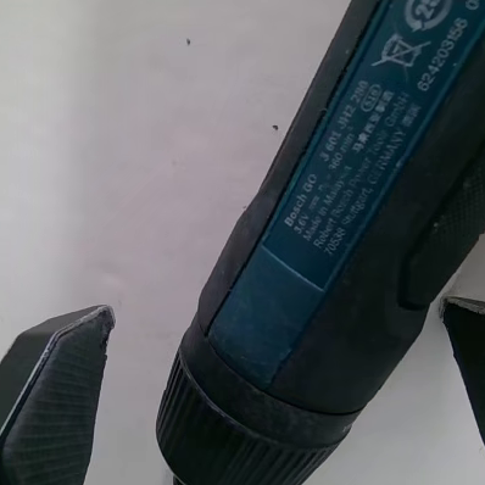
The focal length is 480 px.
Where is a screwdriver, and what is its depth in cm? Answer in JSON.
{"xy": [435, 100], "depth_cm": 6.3}
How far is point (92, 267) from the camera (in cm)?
12.7
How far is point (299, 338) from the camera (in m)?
0.079
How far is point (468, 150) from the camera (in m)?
0.066
